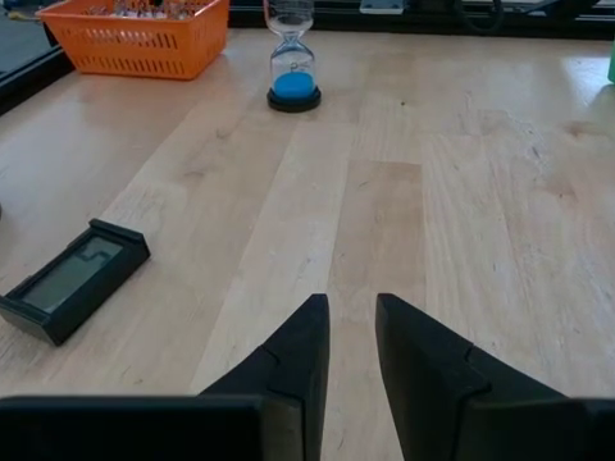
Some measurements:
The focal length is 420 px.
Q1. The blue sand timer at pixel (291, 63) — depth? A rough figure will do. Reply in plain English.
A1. Approximately 34cm.

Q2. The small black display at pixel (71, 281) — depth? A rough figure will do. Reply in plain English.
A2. Approximately 19cm.

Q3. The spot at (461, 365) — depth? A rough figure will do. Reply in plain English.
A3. Approximately 7cm.

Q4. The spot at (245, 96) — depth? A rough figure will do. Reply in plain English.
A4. Approximately 36cm.

